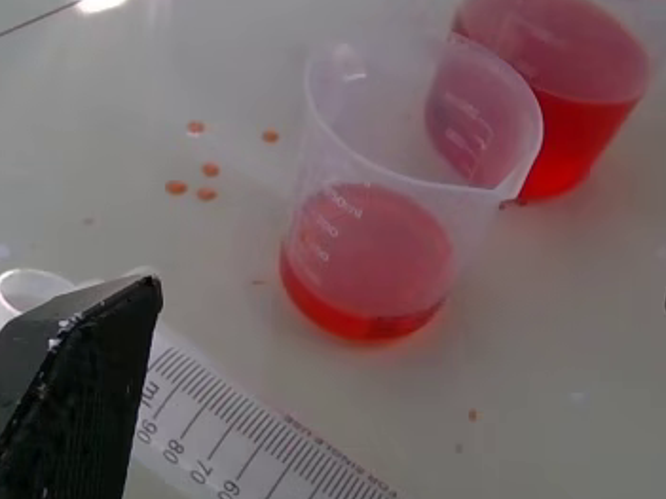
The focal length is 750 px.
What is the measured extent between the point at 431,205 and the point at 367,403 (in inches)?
3.00

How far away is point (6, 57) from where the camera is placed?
333 mm

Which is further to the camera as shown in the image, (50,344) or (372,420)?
(372,420)

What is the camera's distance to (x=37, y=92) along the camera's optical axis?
0.323m

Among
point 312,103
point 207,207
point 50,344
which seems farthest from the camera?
point 207,207

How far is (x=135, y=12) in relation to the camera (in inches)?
14.58

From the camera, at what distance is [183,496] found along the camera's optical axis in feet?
0.742

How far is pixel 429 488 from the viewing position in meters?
0.242

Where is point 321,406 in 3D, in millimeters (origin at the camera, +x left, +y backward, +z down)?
(4, -253, 53)

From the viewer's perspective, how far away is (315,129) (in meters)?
0.230

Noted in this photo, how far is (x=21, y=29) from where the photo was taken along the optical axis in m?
0.347

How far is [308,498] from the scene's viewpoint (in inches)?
7.90

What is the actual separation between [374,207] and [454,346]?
0.256ft

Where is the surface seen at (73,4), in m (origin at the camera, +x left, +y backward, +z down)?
(0.127, -0.367, -0.120)

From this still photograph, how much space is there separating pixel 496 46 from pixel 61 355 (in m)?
0.269

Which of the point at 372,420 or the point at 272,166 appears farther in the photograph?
the point at 272,166

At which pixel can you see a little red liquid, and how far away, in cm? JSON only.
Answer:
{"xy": [367, 258], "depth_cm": 24.6}

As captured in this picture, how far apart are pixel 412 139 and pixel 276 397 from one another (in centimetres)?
10.5
